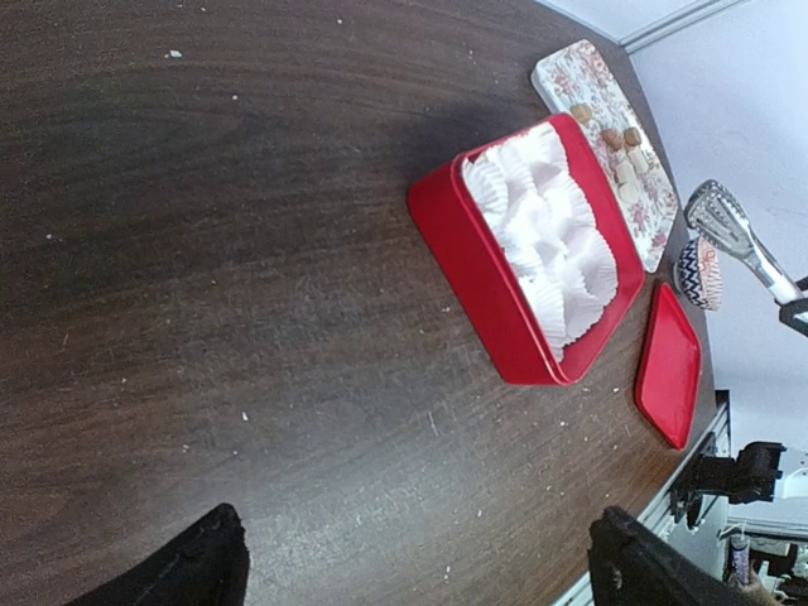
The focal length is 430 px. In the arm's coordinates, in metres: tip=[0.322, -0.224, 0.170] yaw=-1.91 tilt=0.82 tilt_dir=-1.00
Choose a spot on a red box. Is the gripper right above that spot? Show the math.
Red box: pixel (450, 221)
Where the gripper would land: (264, 450)
Gap right in the image ≈ 0.104 m
Gap up in the image ≈ 0.148 m
Image right, in the arm's axes = (cos(yaw), sin(yaw)) = (cos(-1.91), sin(-1.91)) = (-0.333, -0.943)
Image up, in the arm's axes = (-sin(yaw), cos(yaw)) = (0.943, -0.333)
Move = gap right × image right + gap up × image up = 0.104 × (-0.333, -0.943) + 0.148 × (0.943, -0.333) = (0.105, -0.147) m
New position = tip + move = (0.322, -0.224) + (0.105, -0.147) = (0.427, -0.371) m
Distance to move = √(0.105² + (-0.147)²) = 0.181 m
Lined up (within 0.02 m)? 0.181 ≥ 0.02, so no
